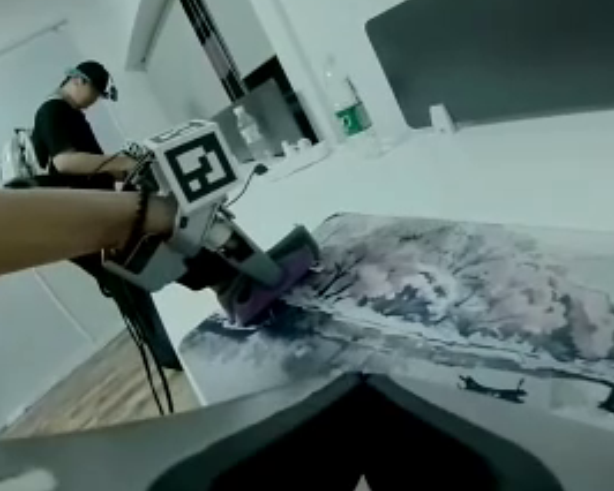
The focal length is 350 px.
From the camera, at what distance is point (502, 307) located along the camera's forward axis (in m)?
0.23

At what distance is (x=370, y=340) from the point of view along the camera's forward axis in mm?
283

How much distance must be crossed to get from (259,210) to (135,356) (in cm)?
216.9

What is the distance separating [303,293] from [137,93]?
2923 millimetres

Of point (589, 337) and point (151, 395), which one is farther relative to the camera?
point (151, 395)

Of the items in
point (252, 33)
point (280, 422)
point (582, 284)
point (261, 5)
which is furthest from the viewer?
point (252, 33)

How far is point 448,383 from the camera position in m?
0.21

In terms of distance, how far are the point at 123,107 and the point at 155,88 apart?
303 millimetres

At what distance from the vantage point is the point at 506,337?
0.688ft

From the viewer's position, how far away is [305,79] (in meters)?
0.96

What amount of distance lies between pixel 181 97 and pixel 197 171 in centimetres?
233.2

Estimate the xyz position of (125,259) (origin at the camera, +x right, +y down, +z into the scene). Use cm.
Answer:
(-17.0, 1.5, 32.0)

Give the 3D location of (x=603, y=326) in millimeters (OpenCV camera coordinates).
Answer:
(181, 56, 170)

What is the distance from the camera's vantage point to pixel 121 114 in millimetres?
2605

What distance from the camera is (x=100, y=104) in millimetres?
2523

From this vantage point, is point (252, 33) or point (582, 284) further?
point (252, 33)

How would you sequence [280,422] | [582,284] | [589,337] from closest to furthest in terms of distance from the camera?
[280,422] → [589,337] → [582,284]

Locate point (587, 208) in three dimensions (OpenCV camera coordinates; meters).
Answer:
(0.252, -0.028, 0.252)

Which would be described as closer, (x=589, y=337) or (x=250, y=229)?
(x=589, y=337)

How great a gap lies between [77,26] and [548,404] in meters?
3.43

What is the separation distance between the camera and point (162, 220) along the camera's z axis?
0.32 meters

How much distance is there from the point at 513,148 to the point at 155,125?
2.92m

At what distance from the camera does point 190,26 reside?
5.299ft
